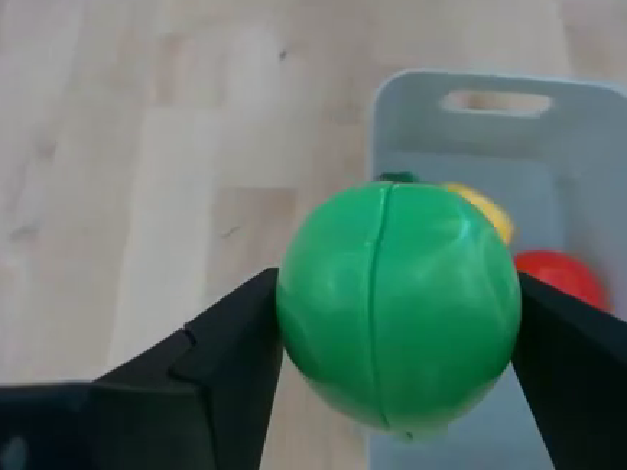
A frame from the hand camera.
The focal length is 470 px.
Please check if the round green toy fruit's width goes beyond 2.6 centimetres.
Yes
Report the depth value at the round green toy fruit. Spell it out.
Eight centimetres
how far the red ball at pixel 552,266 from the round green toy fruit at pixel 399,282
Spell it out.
Nineteen centimetres
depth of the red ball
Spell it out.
Twenty-four centimetres
